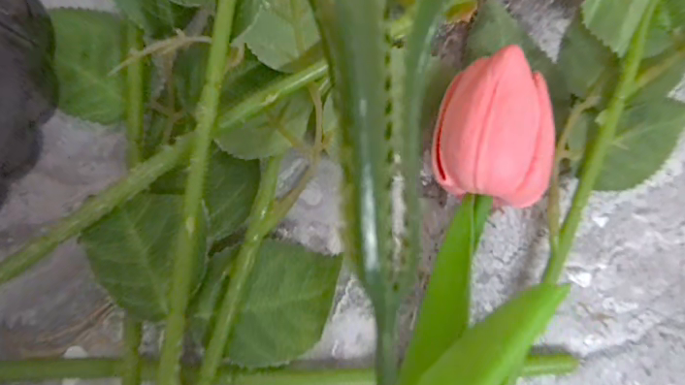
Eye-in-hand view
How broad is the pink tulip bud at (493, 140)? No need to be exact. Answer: 3 centimetres
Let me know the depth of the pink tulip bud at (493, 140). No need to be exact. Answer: 18 centimetres
